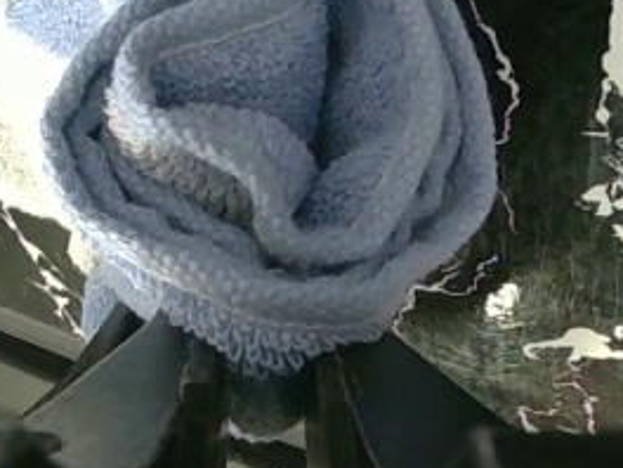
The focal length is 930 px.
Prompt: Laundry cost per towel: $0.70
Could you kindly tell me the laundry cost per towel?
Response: The laundry cost per towel is $0.70.

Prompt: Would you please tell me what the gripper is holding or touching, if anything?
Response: The gripper appears to be holding or touching a light blue terry cloth.

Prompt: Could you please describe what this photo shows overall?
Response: A rolled or bunched light blue terry cloth fills much of the view, with its looped texture and folded edges clearly visible. Dark gripper fingers reach in from the bottom of the photo. Behind them is a dark, glossy surface with irregular bright patches and jagged light lines.

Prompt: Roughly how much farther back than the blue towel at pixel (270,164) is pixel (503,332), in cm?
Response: 8.6

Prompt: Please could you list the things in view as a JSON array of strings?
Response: ["light blue terry cloth", "dark gripper fingers", "dark glossy surface with bright patches"]

